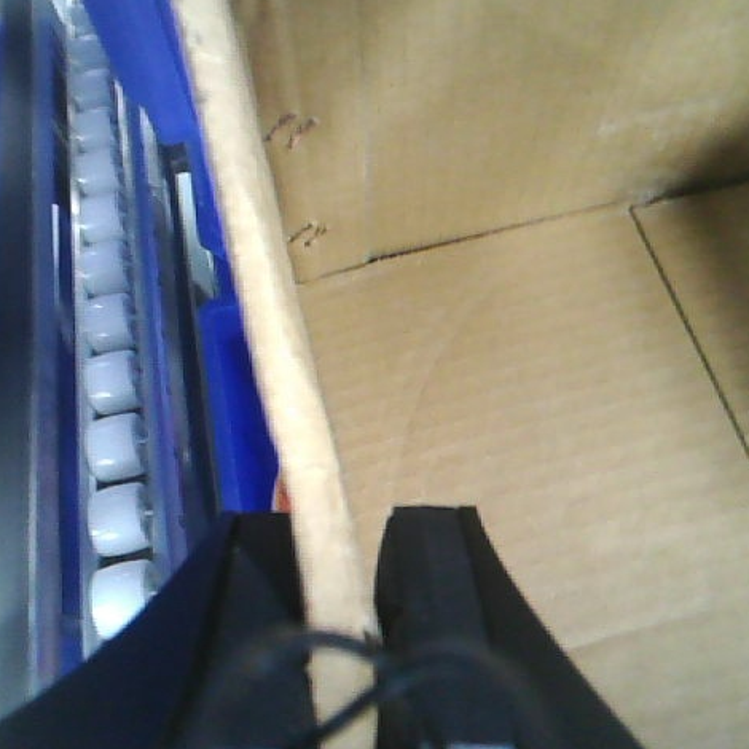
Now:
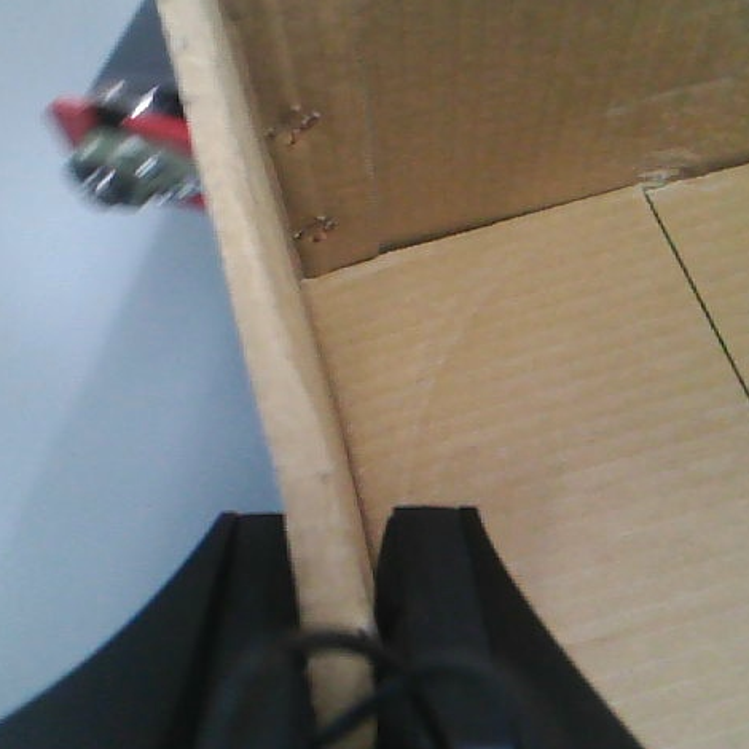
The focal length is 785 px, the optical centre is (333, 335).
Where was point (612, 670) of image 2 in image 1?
[612, 681]
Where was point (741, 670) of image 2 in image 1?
[741, 680]
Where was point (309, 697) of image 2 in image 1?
on the gripper
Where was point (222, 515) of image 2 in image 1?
on the gripper
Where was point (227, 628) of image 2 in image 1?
on the gripper
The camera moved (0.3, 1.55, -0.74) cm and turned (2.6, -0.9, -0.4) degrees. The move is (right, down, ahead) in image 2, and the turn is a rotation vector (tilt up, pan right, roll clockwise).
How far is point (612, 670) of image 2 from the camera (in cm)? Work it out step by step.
In image 1: (612, 681)
Lens distortion: small
Without the rotation = (612, 681) rotated by (-2.6, 0.9, 0.4) degrees = (630, 729)
Disparity in y = 729 - 670 = 59 px
Pixels from centre = 729 - 335 = 394 px
Depth = (focal length * move down - pixels from centre * move ahead) / disparity = (785 * 1.55 - 394 * (-0.74)) / 59 = (1216.75 - (-291.56)) / 59 = 1508.31 / 59 = 25.6 cm
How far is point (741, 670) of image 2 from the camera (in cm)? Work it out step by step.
In image 1: (741, 680)
Lens distortion: small
Without the rotation = (741, 680) rotated by (-2.6, 0.9, 0.4) degrees = (763, 730)
Disparity in y = 730 - 670 = 60 px
Pixels from centre = 730 - 335 = 395 px
Depth = (focal length * move down - pixels from centre * move ahead) / disparity = (785 * 1.55 - 395 * (-0.74)) / 60 = (1216.75 - (-292.3)) / 60 = 1509.05 / 60 = 25.2 cm
